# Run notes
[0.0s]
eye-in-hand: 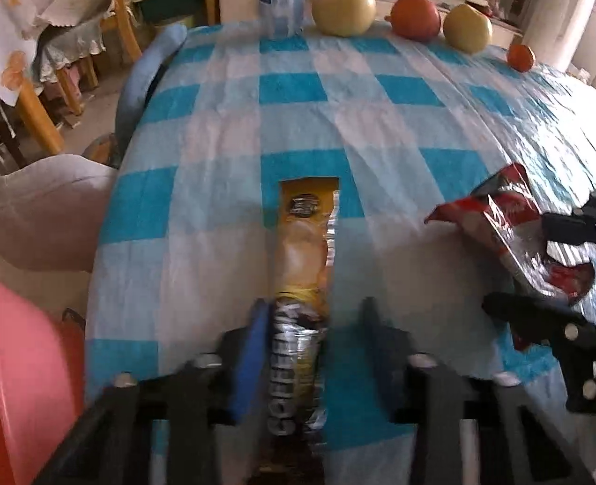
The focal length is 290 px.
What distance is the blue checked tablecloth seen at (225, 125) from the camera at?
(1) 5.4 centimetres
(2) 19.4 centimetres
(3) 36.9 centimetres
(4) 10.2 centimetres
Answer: (2)
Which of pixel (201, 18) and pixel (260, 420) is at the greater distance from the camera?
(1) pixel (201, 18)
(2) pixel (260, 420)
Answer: (1)
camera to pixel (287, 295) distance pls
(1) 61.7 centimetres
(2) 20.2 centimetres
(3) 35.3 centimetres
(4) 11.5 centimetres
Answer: (4)
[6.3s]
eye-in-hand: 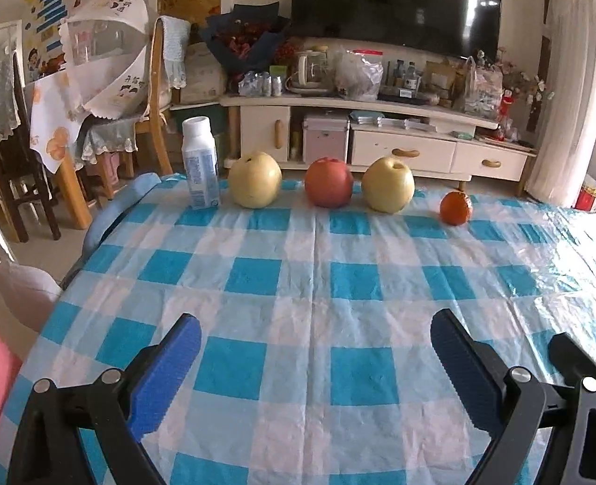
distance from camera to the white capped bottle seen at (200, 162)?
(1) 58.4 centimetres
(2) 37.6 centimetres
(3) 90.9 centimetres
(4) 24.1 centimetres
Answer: (2)
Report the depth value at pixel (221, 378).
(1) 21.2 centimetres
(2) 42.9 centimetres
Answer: (1)
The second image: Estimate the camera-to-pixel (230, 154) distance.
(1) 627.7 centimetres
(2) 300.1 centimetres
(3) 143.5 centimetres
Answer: (3)
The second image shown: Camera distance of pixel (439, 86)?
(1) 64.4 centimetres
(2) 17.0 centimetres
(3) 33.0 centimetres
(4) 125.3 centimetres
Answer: (4)
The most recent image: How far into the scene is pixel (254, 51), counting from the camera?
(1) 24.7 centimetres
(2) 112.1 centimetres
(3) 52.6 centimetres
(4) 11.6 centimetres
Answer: (2)
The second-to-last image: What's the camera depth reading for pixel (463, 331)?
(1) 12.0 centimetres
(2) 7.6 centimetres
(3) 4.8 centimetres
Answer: (1)
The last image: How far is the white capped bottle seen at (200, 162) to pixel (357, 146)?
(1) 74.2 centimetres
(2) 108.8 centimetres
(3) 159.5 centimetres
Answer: (2)
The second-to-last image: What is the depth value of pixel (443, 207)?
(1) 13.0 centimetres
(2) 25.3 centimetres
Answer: (1)
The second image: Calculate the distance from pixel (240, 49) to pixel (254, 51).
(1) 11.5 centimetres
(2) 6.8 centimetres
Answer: (2)
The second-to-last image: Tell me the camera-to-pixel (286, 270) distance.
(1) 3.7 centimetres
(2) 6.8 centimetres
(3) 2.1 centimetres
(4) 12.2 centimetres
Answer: (4)
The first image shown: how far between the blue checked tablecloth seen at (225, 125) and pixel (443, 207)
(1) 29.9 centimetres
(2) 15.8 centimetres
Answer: (2)
